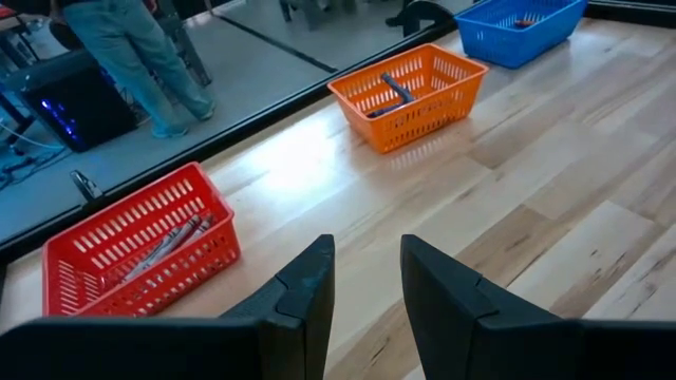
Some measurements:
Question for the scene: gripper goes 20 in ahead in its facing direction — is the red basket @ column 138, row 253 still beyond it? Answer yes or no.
no
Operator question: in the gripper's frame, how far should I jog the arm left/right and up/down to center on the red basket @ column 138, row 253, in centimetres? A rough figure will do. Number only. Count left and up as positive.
[22, -12]
